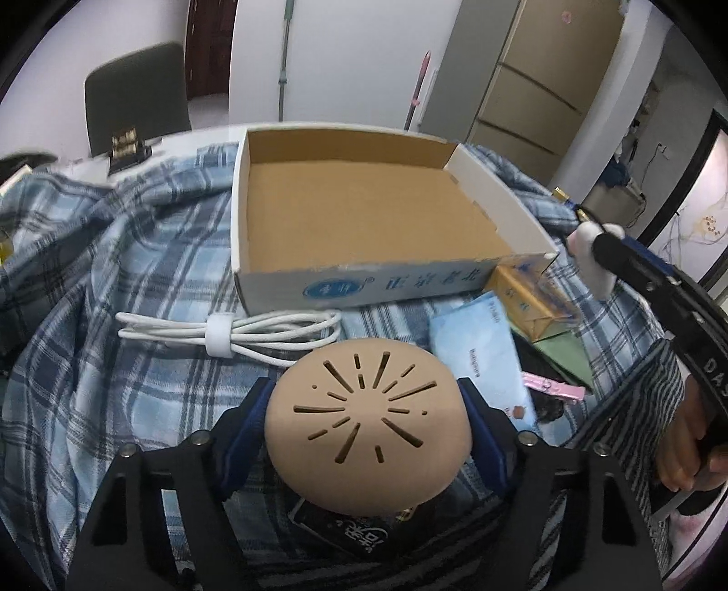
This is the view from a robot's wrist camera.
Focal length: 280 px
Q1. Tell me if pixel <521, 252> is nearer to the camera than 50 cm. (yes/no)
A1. yes

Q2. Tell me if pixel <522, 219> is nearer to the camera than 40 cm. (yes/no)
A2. yes

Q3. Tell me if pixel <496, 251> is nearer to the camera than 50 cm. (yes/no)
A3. yes

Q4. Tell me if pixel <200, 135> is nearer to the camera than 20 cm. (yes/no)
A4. no

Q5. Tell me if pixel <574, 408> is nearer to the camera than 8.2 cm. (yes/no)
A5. no

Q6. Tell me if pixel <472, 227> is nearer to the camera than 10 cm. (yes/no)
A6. no

